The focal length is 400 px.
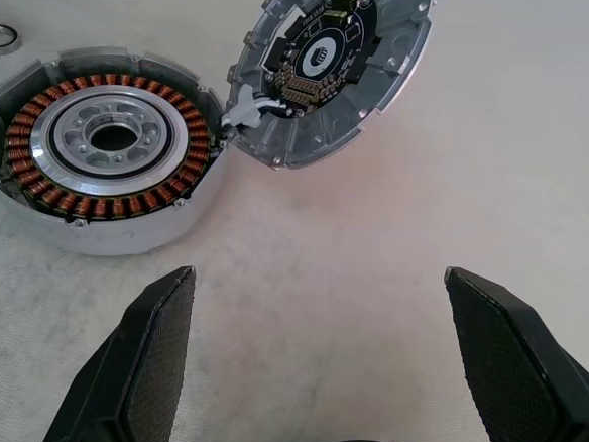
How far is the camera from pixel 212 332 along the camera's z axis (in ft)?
0.489

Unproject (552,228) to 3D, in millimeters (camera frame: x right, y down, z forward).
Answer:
(140, 4, 221)

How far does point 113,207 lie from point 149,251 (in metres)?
0.026

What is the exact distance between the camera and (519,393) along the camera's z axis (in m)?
0.072

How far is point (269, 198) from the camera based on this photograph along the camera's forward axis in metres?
0.188

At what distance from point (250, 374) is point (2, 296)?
9.5cm

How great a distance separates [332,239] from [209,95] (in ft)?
0.280

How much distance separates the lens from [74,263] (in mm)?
149

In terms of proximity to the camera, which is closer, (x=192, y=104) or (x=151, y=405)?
(x=151, y=405)

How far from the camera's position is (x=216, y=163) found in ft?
0.504

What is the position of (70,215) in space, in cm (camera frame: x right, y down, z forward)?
(-8.0, -0.2, 13.7)

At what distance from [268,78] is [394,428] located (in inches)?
5.60

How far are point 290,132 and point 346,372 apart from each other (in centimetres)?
9.2

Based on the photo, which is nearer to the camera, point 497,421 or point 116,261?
point 497,421

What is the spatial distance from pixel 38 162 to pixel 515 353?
15.7cm

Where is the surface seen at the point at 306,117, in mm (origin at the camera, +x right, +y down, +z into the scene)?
(4, -35, 137)

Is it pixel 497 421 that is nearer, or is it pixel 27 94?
pixel 497 421

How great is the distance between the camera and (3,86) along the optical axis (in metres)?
0.148

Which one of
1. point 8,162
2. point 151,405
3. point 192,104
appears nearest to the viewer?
point 151,405

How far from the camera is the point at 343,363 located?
154 millimetres

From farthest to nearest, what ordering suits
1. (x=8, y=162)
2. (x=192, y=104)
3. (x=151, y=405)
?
(x=192, y=104) > (x=8, y=162) > (x=151, y=405)

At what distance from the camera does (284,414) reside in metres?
0.141

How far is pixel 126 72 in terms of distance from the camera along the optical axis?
17.9 cm
